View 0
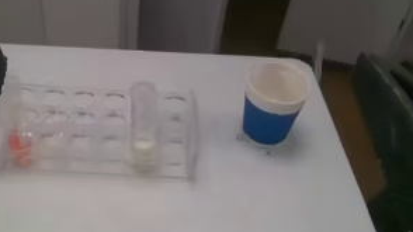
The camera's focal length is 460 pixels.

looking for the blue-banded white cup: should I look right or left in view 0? right
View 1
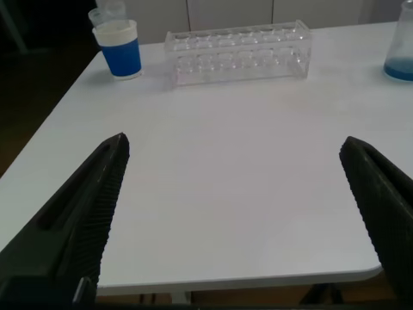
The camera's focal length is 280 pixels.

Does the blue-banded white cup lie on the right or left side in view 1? left
